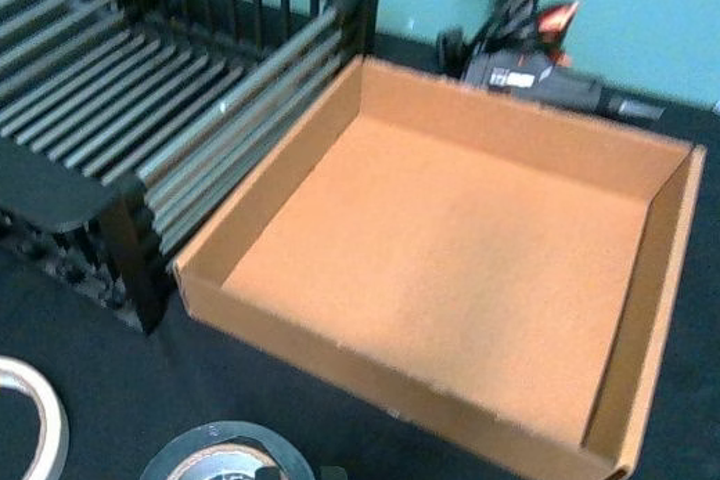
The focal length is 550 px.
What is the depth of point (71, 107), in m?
0.38
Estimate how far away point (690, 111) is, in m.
0.36
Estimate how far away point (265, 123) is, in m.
0.30
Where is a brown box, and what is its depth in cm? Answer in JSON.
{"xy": [461, 253], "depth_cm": 29.9}
